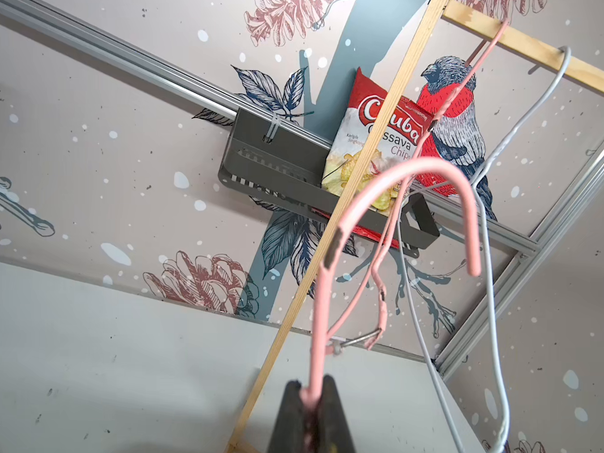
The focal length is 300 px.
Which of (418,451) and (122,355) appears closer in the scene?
(122,355)

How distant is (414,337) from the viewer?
36.40 inches

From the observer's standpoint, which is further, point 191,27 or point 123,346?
point 123,346

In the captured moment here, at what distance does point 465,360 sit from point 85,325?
95.4 centimetres

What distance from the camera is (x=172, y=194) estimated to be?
0.614m

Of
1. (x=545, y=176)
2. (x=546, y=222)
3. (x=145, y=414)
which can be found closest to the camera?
(x=145, y=414)

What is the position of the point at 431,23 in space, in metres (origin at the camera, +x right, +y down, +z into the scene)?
(0.109, -0.161, 0.254)

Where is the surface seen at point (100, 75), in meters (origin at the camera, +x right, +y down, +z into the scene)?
(-0.334, -0.235, 0.497)

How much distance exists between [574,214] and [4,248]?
1.245 meters

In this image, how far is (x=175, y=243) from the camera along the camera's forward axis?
0.655m

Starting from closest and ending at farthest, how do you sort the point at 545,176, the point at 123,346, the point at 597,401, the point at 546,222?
the point at 123,346 < the point at 597,401 < the point at 545,176 < the point at 546,222

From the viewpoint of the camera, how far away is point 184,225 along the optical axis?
25.39 inches

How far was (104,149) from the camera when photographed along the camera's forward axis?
1.804 feet

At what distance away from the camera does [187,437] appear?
45.4cm

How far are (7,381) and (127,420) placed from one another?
0.543 ft

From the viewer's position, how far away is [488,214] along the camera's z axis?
2.472 ft

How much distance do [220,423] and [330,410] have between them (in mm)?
503

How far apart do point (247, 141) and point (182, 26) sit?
0.197 m

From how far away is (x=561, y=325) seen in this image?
699mm

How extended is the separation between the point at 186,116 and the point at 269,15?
219 mm

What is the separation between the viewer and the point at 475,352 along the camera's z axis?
0.871 m

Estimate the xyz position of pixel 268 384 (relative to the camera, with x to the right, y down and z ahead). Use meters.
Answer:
(-0.066, 0.288, 0.594)

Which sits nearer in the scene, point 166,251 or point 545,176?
point 166,251
